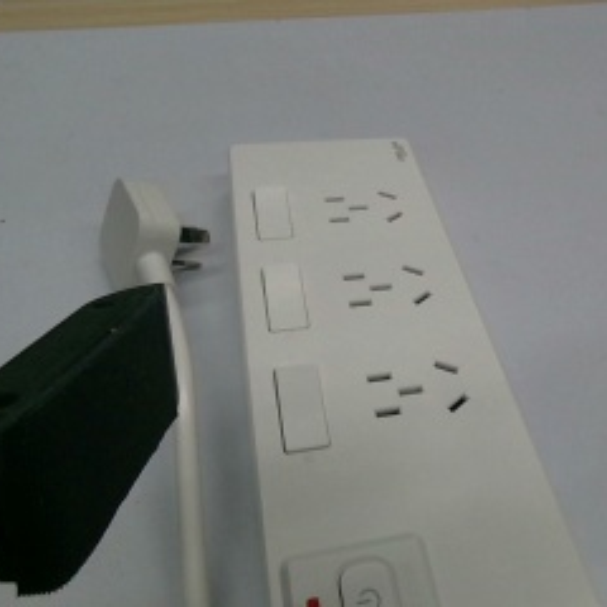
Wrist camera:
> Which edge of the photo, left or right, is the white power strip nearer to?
Right
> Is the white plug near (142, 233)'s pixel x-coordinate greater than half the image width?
No
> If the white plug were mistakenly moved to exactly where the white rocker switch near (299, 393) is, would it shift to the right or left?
Right
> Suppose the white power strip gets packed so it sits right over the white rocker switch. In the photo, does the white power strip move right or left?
Left
